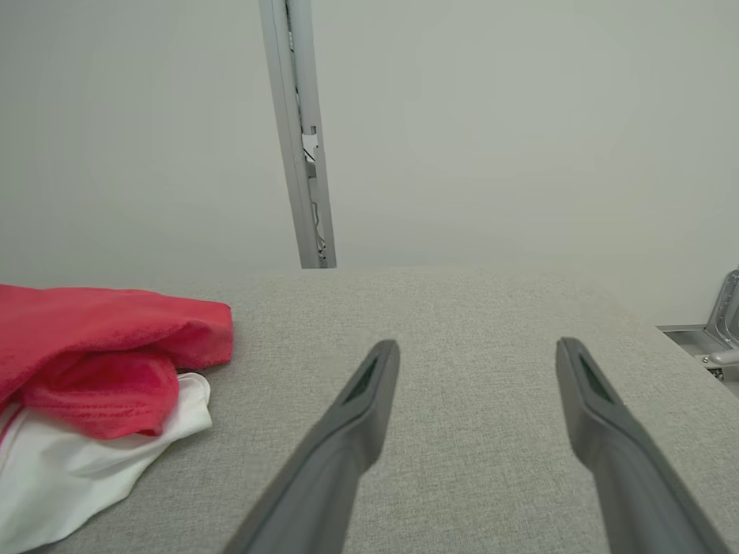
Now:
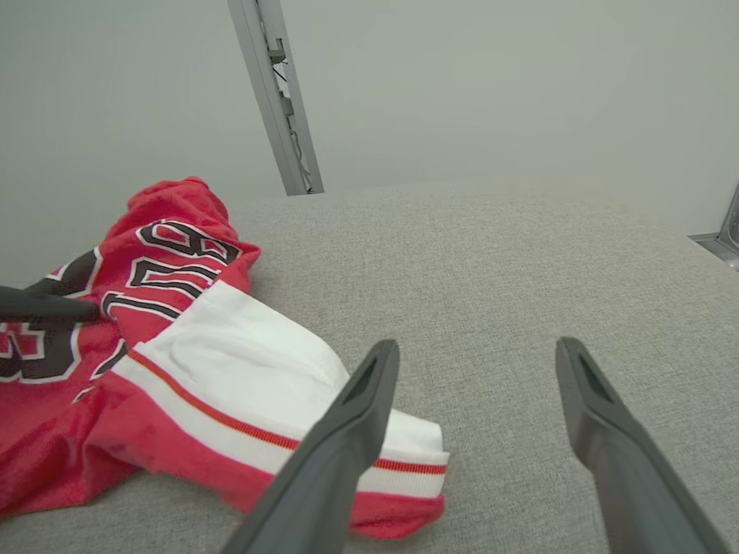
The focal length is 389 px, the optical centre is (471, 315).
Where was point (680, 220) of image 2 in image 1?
[669, 310]
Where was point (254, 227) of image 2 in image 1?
[269, 300]
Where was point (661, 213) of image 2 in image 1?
[652, 302]
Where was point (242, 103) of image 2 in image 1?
[270, 175]
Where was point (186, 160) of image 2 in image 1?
[209, 219]
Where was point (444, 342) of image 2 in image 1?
[439, 437]
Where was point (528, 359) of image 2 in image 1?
[516, 460]
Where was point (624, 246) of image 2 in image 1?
[612, 348]
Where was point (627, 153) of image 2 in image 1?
[621, 247]
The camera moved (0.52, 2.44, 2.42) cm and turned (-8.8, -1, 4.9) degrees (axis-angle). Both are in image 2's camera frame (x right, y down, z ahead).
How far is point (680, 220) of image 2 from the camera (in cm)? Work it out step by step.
Same point in image 1: (669, 310)
Lens distortion: small
With the camera's turn undone = (669, 310) rotated by (8.8, 1, -4.9) degrees = (677, 232)
Parallax in y = 232 − 220 = 12 px
Pixels from centre = 232 − 315 = -83 px
Depth = (focal length × move down − pixels from centre × move ahead) / parallax = (389 × 2.44 − (-83) × 2.42) / 12 = (949.16 − (-200.86)) / 12 = 1150.02 / 12 = 95.8 cm
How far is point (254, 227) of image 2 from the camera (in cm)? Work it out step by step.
Same point in image 1: (269, 300)
Lens distortion: small
With the camera's turn undone = (269, 300) rotated by (8.8, 1, -4.9) degrees = (272, 257)
Parallax in y = 257 − 227 = 30 px
Pixels from centre = 257 − 315 = -58 px
Depth = (focal length × move down − pixels from centre × move ahead) / parallax = (389 × 2.44 − (-58) × 2.42) / 30 = (949.16 − (-140.36)) / 30 = 1089.52 / 30 = 36.3 cm
